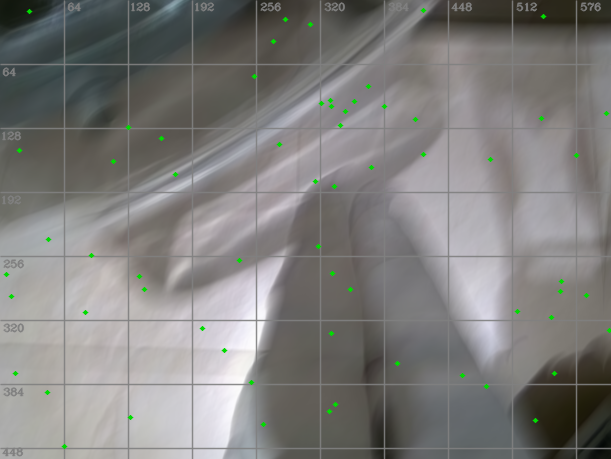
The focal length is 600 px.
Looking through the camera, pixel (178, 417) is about twenty-four inches away.
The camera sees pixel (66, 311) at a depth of twenty-five inches.
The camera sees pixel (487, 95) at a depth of twenty-seven inches.
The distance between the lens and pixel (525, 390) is twenty-four inches.
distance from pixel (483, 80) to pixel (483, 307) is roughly ten inches
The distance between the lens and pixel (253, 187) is twenty-six inches.
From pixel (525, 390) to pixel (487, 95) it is thirteen inches.
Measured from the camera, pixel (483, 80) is twenty-seven inches away.
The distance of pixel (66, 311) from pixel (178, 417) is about six inches.
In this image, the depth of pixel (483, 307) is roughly twenty-five inches.
